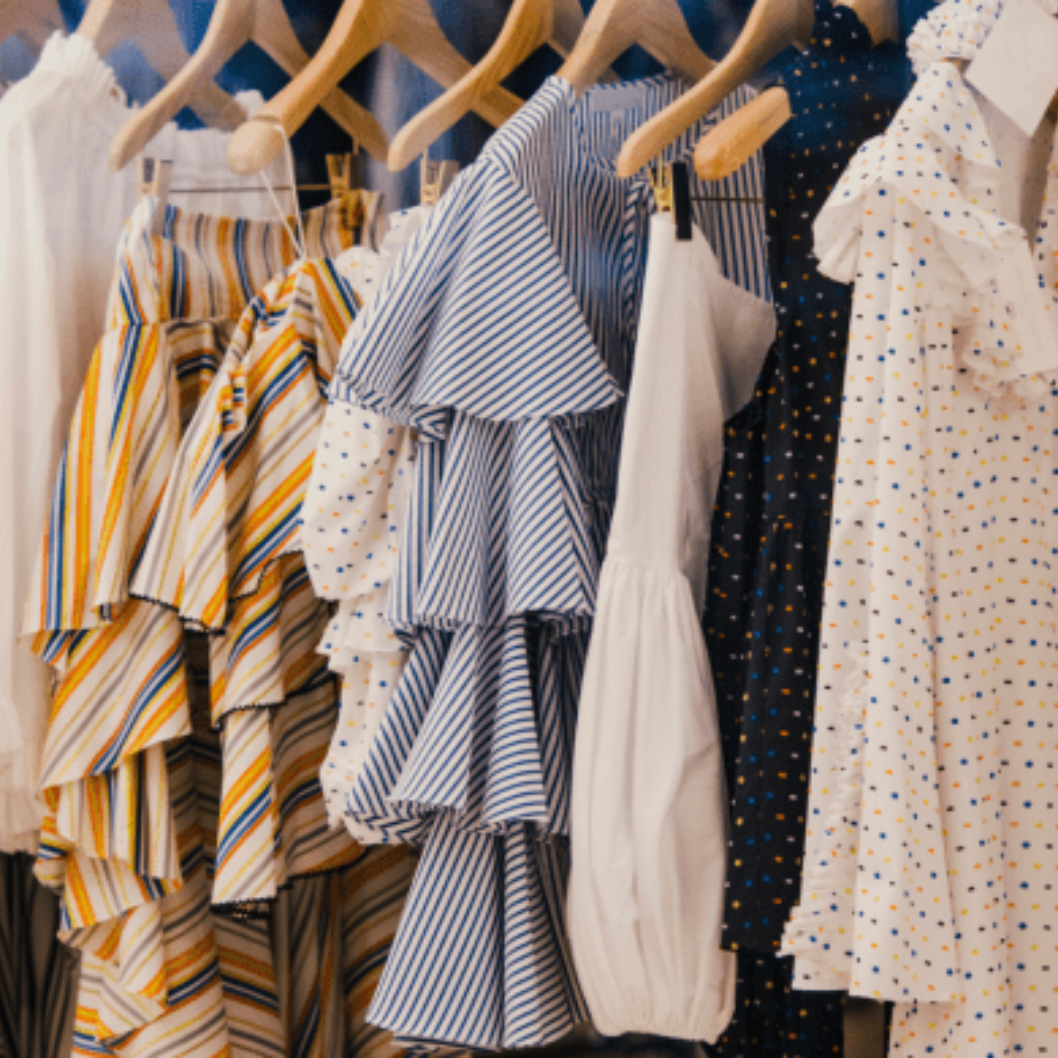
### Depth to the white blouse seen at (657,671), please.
Approximately 2.0 m.

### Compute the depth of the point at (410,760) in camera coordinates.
Approximately 2.0 m.

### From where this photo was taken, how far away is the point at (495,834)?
Approximately 2.1 m.

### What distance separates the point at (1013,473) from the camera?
Approximately 2.0 m.

